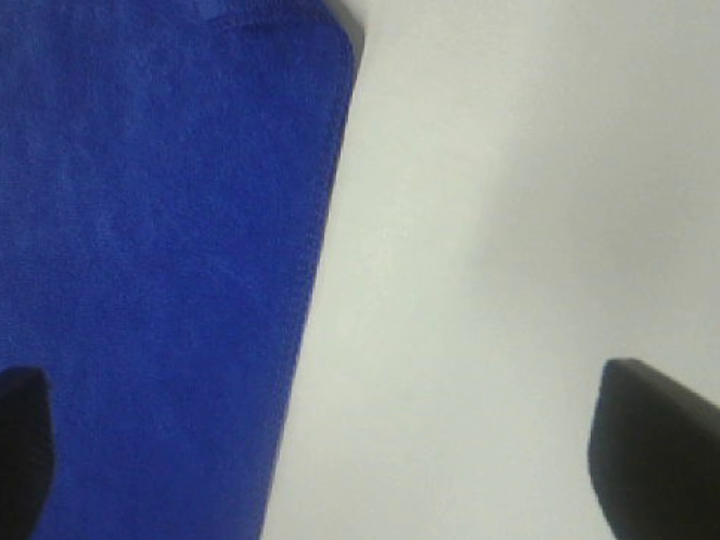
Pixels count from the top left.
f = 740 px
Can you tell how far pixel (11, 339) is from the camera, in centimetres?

About 32.4 centimetres

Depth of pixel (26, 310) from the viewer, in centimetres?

About 31.7 centimetres

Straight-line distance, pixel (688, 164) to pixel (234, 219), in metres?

About 0.149 metres

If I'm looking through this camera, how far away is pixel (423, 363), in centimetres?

About 25.6 centimetres

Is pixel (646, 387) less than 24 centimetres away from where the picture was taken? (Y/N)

Y

